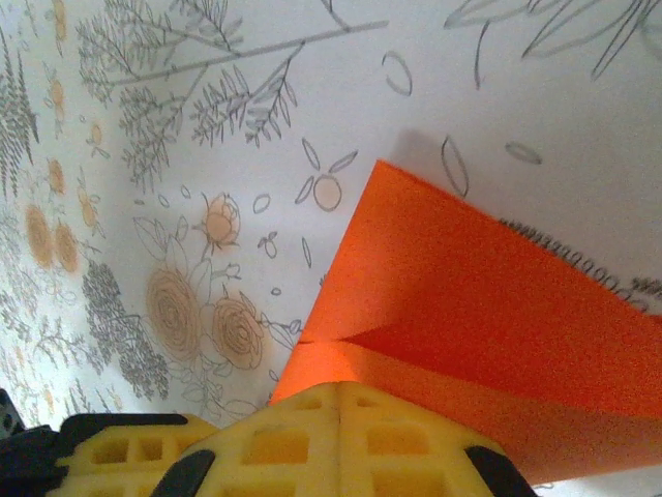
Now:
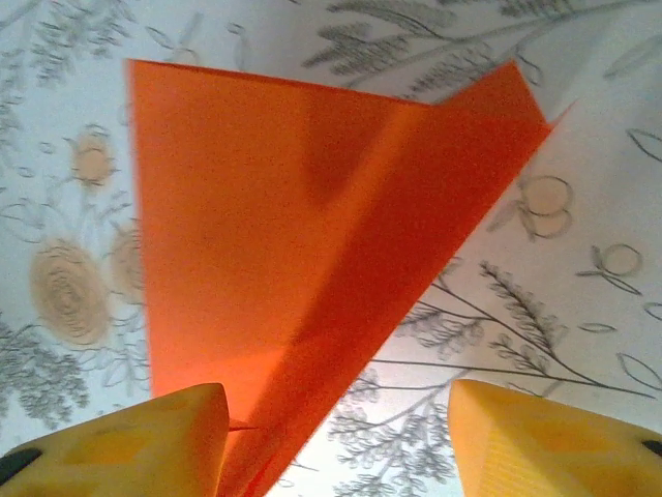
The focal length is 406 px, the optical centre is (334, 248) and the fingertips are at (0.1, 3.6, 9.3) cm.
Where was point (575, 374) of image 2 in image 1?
out of view
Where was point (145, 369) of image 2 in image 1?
[217, 406]
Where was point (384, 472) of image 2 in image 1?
out of view
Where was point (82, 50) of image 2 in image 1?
[237, 127]
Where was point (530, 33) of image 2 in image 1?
out of view
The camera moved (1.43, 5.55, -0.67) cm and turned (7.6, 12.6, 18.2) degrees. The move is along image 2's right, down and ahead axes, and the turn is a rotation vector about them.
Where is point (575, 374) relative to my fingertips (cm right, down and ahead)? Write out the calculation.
In image 1: out of view, so can't triangulate
Depth by eye ≈ 9.3 cm
Right of the camera = (x − centre x) × depth / focal length = (575 − 334) × 9.3 / 406 = 5.5 cm
Down from the camera = (y − centre y) × depth / focal length = (374 − 248) × 9.3 / 406 = 2.9 cm
Offset = (right, down, depth) − fingertips = (5.5, 2.9, 9.3) − (0.1, 3.6, 9.3) = (5.4, -0.7, 0.0) cm
Between the fingers? no
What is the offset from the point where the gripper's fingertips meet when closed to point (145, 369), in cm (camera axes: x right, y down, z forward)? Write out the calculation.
In image 1: (217, 406)
Lens distortion: small
Corrected for the turn = (217, 406) rotated by (-7.6, -12.6, -18.2) degrees = (177, 537)
Parallax in y = 537 − 369 = 168 px
Pixels from centre = 537 − 248 = 289 px
Depth = (focal length × move down − pixels from centre × move ahead) / parallax = (406 × 5.55 − 289 × (-0.67)) / 168 = (2253.3 − (-193.63)) / 168 = 2446.93 / 168 = 14.6 cm
Right of the camera = (x − centre x) × depth / focal length = (145 − 334) × 14.6 / 406 = -6.8 cm
Down from the camera = (y − centre y) × depth / focal length = (369 − 248) × 14.6 / 406 = 4.4 cm
Offset = (right, down, depth) − fingertips = (-6.8, 4.4, 14.6) − (0.1, 3.6, 9.3) = (-6.9, 0.8, 5.3) cm
Between the fingers? no
